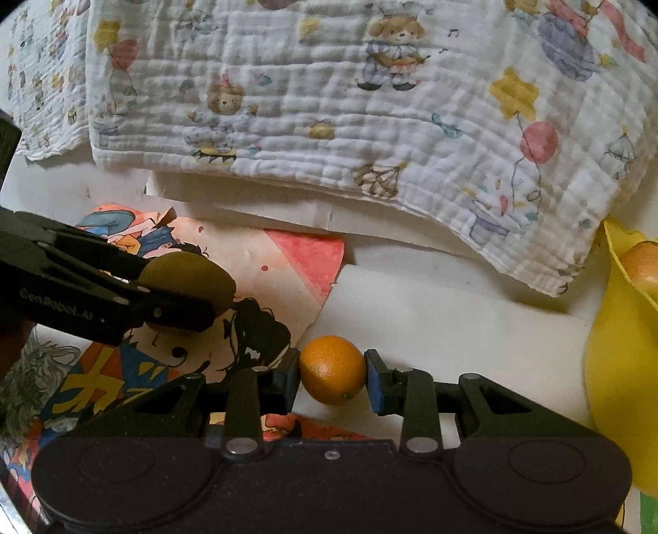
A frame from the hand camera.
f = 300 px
> how far is it the spot at pixel (357, 387) to the spot at pixel (294, 69)
[mm] A rough figure will do.
194 millimeters.
> Looking at this photo, what's the depth of the spot at pixel (294, 69)? [mm] A rough figure will do.
166 millimeters.
> Next, the distance between the spot at pixel (515, 258) and the spot at pixel (478, 387). [mm] A rough figure will do.
131 millimeters.
> Find the depth of the spot at pixel (331, 510). [mm] A rough figure will do.
38 millimeters.
